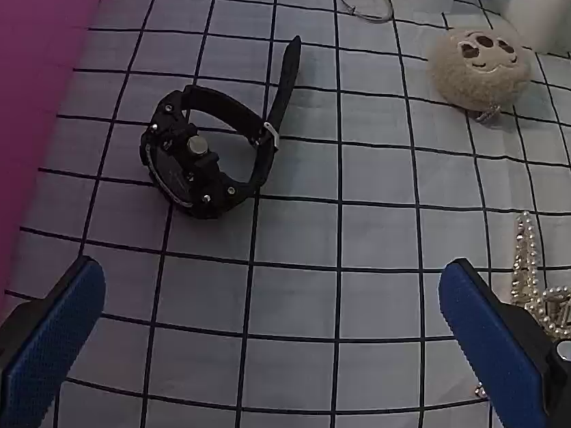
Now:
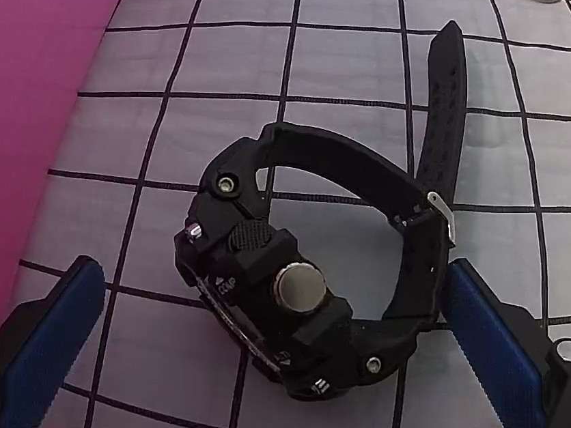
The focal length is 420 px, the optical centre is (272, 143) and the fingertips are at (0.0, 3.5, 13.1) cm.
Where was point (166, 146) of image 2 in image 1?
[128, 101]
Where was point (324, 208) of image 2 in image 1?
[217, 134]
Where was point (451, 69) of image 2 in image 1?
[292, 64]
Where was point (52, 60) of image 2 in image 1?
[62, 47]
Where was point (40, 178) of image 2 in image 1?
[51, 120]
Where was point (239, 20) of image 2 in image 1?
[172, 29]
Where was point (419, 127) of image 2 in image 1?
[271, 95]
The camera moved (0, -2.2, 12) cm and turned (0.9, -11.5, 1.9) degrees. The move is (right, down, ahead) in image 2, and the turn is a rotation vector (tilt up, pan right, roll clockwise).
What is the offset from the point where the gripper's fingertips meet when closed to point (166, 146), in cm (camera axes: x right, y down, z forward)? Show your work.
Same point in image 1: (128, 101)
Lens distortion: too large to triangulate
Estimated depth ~ 15.5 cm
Right of the camera = (x - centre x) * depth / focal length = (166 - 272) * 15.5 / 420 = -3.9 cm
Down from the camera = (y - centre y) * depth / focal length = (146 - 143) * 15.5 / 420 = 0.1 cm
From the fingertips = (right, down, depth) - fingertips = (-3.9, 0.1, 15.5) - (0.0, 3.5, 13.1) = (-3.9, -3.4, 2.4) cm
Between the fingers? no
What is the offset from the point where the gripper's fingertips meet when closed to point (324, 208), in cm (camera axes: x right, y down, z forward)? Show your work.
Same point in image 1: (217, 134)
Lens distortion: small
Without the rotation = (217, 134) rotated by (-0.9, 11.5, -1.9) degrees = (301, 141)
Disparity in y = 141 - 208 = -67 px
Pixels from centre = 141 - 143 = -2 px
Depth = (focal length * move down - pixels from centre * move ahead) / disparity = (420 * (-2.2) - (-2) * 12) / (-67) = (-924 - (-24)) / (-67) = -900 / (-67) = 13.4 cm
Right of the camera = (x - centre x) * depth / focal length = (324 - 272) * 13.4 / 420 = 1.7 cm
Down from the camera = (y - centre y) * depth / focal length = (208 - 143) * 13.4 / 420 = 2.1 cm
From the fingertips = (right, down, depth) - fingertips = (1.7, 2.1, 13.4) - (0.0, 3.5, 13.1) = (1.7, -1.4, 0.3) cm
Between the fingers? maybe
